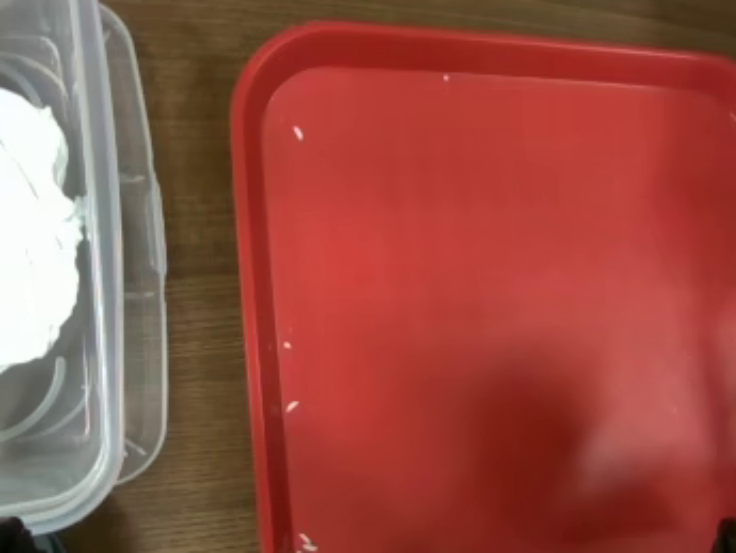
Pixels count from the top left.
<question>Need the farther of the surface at (370, 62) and the surface at (109, 165) from the camera.</question>
<answer>The surface at (370, 62)</answer>
<question>Is the surface at (323, 9) more distant from the camera than 45 cm?</question>
<answer>No</answer>
<question>How much distance separates the camera from the surface at (572, 522) (cm)? Round it.</question>
<answer>31 cm</answer>
<question>For the surface at (75, 451) and the surface at (636, 353), which is farther from the camera?</question>
<answer>The surface at (636, 353)</answer>
<question>The surface at (572, 522) and the surface at (636, 353): distance (cm)? Round it.</question>
<answer>9 cm</answer>
